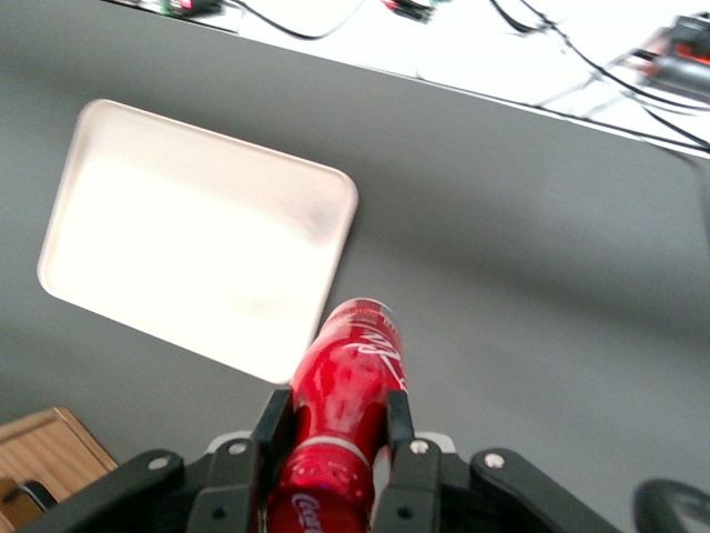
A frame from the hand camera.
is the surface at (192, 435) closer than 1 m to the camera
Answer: yes
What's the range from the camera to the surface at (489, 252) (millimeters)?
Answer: 489 mm
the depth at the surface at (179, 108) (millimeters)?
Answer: 539 mm
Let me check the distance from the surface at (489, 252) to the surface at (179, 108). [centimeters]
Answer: 42.4 cm
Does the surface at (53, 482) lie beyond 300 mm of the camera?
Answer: yes
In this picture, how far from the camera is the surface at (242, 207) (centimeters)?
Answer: 52.9 cm
